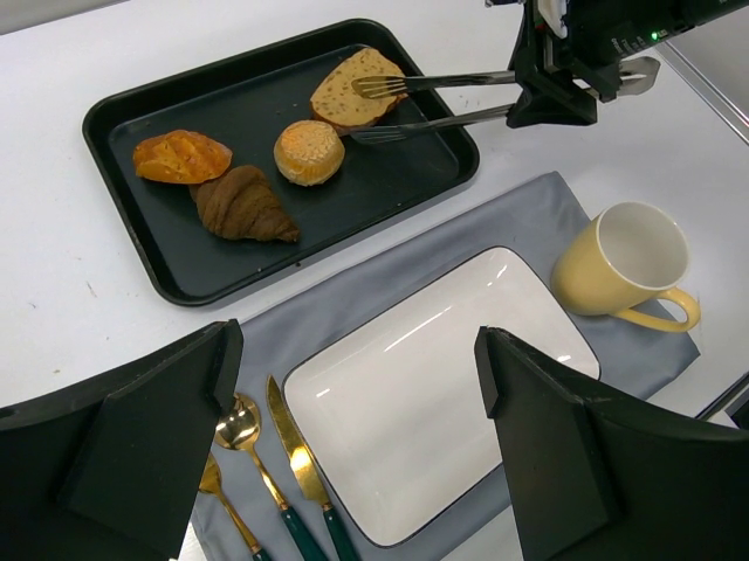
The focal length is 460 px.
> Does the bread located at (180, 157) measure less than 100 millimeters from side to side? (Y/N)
Y.
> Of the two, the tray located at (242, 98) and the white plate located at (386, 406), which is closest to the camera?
The white plate.
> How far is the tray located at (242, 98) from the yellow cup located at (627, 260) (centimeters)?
41 centimeters.
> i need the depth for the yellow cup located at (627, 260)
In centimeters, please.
41 centimeters.
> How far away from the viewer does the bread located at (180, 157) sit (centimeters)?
39 centimeters.
